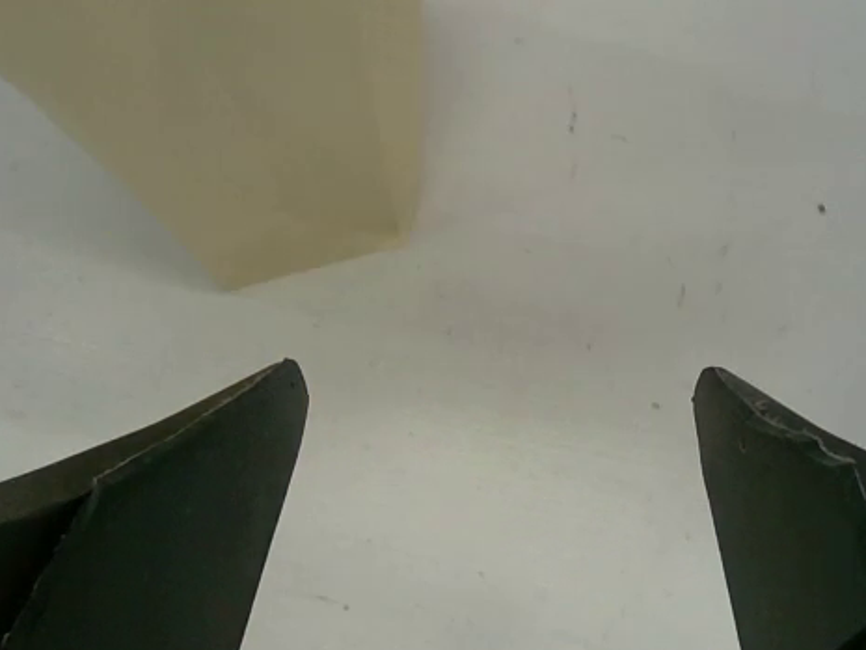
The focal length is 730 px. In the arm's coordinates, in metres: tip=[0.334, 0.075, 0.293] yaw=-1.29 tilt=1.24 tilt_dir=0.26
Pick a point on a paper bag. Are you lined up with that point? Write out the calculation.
Paper bag: at (207, 15)
Spot straight below the gripper: (498, 500)
Offset right in the image ≈ -0.101 m
Offset up in the image ≈ 0.138 m
Image right, in the arm's axes = (cos(yaw), sin(yaw)) = (cos(-1.29), sin(-1.29)) = (0.277, -0.961)
Image up, in the arm's axes = (-sin(yaw), cos(yaw)) = (0.961, 0.277)
Move = offset right * image right + offset up * image up = -0.101 * (0.277, -0.961) + 0.138 * (0.961, 0.277) = (0.105, 0.135) m
Target = tip + move = (0.334, 0.075) + (0.105, 0.135) = (0.439, 0.210) m
Length of the move = sqrt(0.105^2 + 0.135^2) = 0.171 m
Lined up (within 0.02 m)? 0.171 >= 0.02, so no
